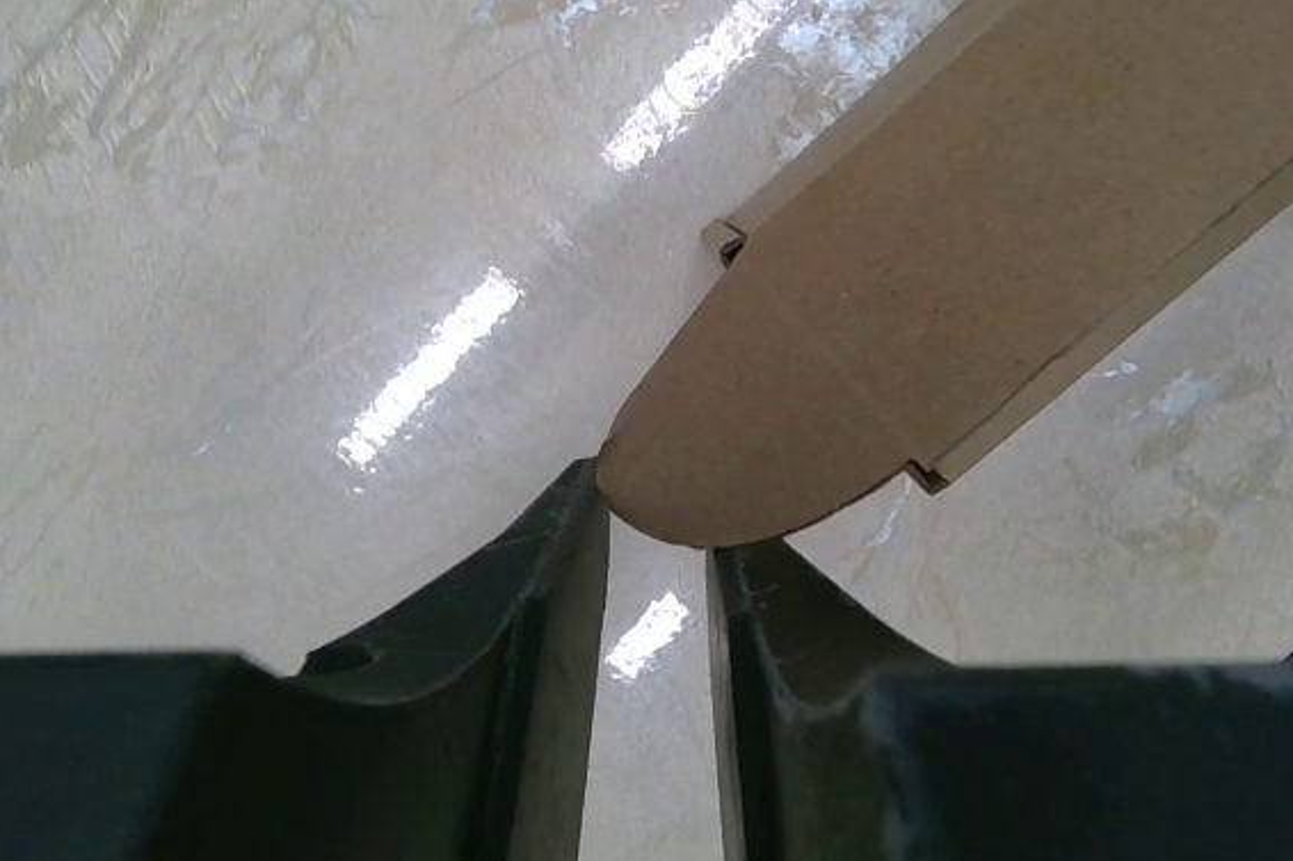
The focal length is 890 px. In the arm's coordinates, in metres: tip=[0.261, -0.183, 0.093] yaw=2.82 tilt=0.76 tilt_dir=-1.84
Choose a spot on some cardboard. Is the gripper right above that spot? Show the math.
Cardboard: at (1200, 39)
Spot straight below the gripper: (655, 480)
Error right in the image ≈ 0.070 m
Error up in the image ≈ 0.064 m
Image right, in the arm's axes = (cos(yaw), sin(yaw)) = (cos(2.82), sin(2.82)) = (-0.949, 0.316)
Image up, in the arm's axes = (-sin(yaw), cos(yaw)) = (-0.316, -0.949)
Move = error right · image right + error up · image up = 0.070 · (-0.949, 0.316) + 0.064 · (-0.316, -0.949) = (-0.087, -0.039) m
Target = tip + move = (0.261, -0.183) + (-0.087, -0.039) = (0.174, -0.222) m
Distance to move = √((-0.087)² + (-0.039)²) = 0.095 m
Lined up (within 0.02 m)? 0.095 ≥ 0.02, so no
